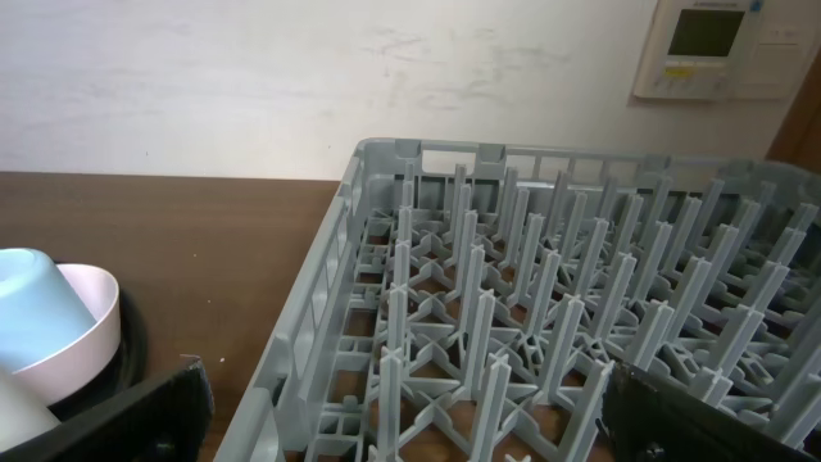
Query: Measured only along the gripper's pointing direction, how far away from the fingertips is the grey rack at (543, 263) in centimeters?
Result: 19.0 cm
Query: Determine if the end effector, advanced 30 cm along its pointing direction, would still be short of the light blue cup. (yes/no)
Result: no
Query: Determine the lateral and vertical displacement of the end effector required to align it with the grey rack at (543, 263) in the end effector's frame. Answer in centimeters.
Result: right: 9.7 cm, then down: 7.5 cm
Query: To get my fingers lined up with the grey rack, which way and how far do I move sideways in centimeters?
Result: right: 9.7 cm
